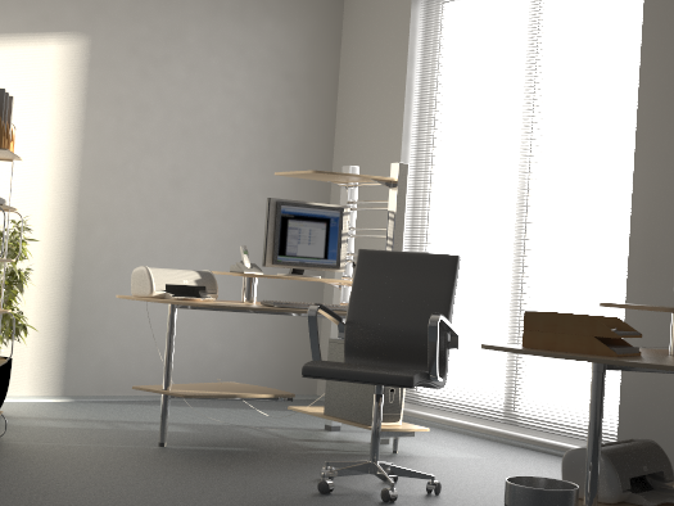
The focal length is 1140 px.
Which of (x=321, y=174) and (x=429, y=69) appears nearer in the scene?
(x=321, y=174)

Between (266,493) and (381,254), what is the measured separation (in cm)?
124

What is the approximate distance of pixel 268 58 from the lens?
26.3 ft

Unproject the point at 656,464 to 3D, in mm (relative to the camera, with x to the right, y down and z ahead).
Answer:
(1035, 683, 3710)

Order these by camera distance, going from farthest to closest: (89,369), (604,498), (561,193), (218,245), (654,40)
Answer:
(218,245) → (89,369) → (561,193) → (654,40) → (604,498)

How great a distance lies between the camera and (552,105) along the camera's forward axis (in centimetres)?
684

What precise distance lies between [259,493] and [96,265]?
9.94ft

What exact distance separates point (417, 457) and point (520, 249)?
5.08 ft

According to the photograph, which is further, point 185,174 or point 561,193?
point 185,174

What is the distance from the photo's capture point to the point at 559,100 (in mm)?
6671

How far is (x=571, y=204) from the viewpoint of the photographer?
6.66 metres

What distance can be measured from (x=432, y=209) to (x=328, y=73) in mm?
1479

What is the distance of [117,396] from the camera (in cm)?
741

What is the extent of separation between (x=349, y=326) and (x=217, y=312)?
109 inches

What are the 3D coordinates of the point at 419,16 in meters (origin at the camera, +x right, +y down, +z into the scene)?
(0.56, -1.62, 7.77)

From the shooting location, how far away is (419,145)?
25.3 ft

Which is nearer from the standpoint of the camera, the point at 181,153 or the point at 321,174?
the point at 321,174

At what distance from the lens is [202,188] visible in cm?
774

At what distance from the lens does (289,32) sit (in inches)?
319

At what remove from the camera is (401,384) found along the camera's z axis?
15.1ft

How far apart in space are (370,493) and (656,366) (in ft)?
6.30

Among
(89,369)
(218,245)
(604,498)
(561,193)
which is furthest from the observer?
(218,245)

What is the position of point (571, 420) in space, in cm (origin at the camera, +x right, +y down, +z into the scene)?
(135, 96, 656)
